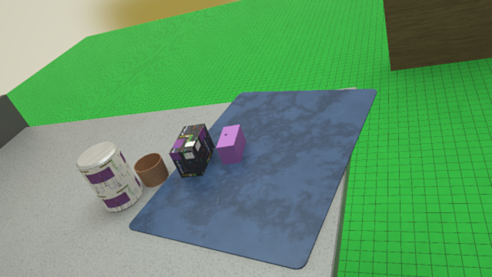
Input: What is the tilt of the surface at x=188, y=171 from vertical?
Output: 0°
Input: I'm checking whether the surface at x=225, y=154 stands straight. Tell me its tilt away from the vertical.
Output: 0°
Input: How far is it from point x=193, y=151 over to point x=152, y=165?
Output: 5 inches
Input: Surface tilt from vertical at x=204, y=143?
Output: 0°
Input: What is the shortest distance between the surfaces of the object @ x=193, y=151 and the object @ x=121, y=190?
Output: 3 inches
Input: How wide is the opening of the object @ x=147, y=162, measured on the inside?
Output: 2 inches
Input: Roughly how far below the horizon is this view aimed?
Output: 32°
